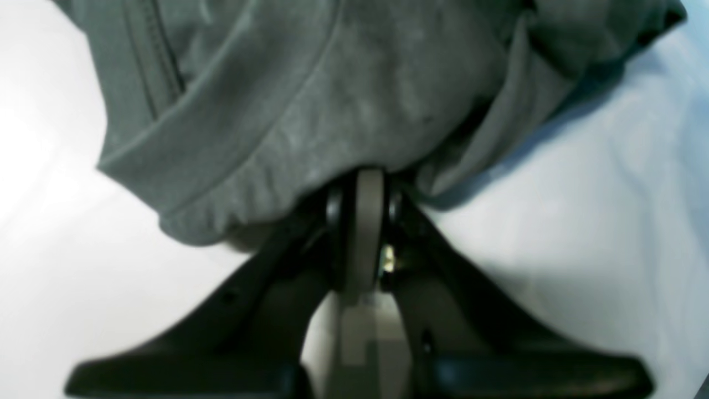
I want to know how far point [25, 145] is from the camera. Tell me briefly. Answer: About 128 millimetres from the camera.
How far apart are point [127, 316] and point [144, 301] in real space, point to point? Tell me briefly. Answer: Somewhere around 9 millimetres.
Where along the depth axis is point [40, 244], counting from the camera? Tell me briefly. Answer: Estimated at 126 millimetres.
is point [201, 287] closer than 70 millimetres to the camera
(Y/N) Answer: N
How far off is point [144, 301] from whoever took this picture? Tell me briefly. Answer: It's roughly 130 millimetres from the lens.
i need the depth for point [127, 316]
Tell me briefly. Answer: The camera is 129 millimetres from point [127, 316].
